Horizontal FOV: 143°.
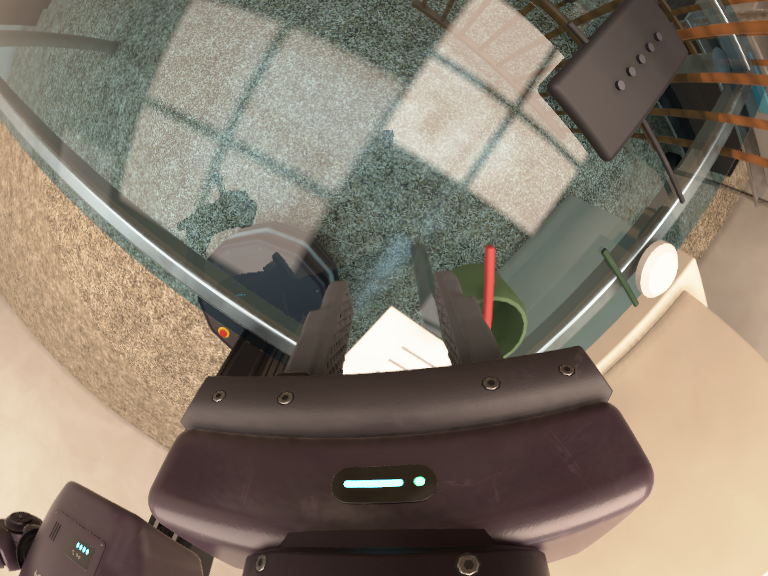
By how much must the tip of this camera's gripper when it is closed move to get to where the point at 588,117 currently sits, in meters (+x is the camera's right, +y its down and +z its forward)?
(0.217, -0.187, 0.082)

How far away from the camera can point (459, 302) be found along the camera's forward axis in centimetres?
12.5

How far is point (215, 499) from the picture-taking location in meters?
0.044

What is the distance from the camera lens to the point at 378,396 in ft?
0.227

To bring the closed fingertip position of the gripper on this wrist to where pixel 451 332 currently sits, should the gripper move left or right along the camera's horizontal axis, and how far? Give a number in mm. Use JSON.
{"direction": "right", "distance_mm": 21}

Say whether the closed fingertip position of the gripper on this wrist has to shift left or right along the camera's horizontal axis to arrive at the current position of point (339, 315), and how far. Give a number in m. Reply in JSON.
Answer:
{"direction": "left", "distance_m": 0.024}

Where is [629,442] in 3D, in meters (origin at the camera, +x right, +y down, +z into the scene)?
(0.050, 0.031, 0.043)

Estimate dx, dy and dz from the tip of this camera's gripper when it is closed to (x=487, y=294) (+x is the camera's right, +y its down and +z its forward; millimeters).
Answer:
(90, 4, 106)

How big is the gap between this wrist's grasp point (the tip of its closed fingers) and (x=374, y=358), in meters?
0.269

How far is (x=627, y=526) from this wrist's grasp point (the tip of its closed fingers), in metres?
0.652

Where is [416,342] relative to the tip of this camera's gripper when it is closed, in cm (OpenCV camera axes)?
(3.8, 7.0, 23.8)

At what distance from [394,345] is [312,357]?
1.006ft

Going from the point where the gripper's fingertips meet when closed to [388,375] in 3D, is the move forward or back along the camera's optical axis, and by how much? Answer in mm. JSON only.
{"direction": "back", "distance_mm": 89}

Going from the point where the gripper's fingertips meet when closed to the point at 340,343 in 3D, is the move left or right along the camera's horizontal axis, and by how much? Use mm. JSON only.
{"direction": "left", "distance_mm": 23}

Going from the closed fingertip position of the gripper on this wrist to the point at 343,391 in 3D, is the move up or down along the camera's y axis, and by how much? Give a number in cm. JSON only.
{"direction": "down", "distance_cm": 2.3}

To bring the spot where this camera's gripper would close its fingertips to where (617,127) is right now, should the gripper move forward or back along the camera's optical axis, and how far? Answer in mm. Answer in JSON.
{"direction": "forward", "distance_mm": 82}

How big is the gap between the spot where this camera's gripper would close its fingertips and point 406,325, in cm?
23.1

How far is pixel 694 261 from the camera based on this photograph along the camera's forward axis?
45.3cm

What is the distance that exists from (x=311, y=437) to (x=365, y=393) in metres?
0.017

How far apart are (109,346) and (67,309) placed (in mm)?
472
